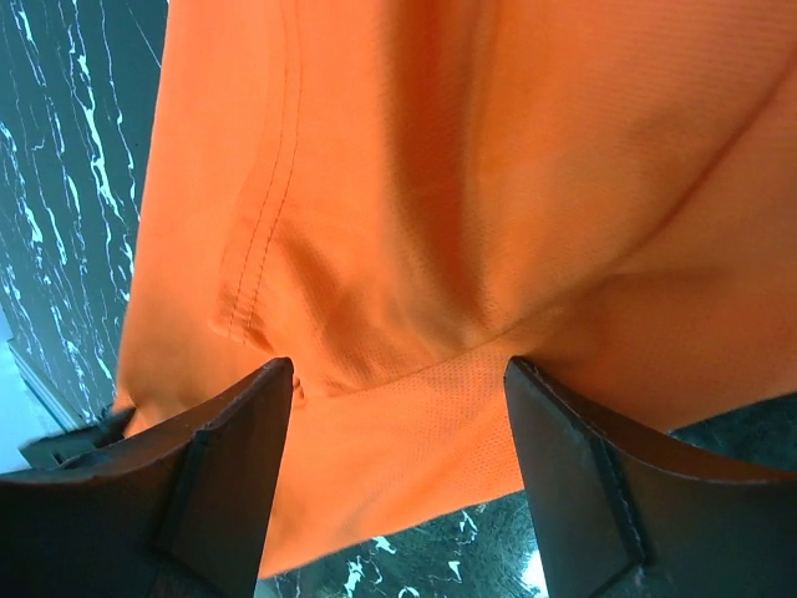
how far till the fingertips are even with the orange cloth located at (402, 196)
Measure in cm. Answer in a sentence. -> The axial distance from the jaws to the orange cloth is 2.7 cm.
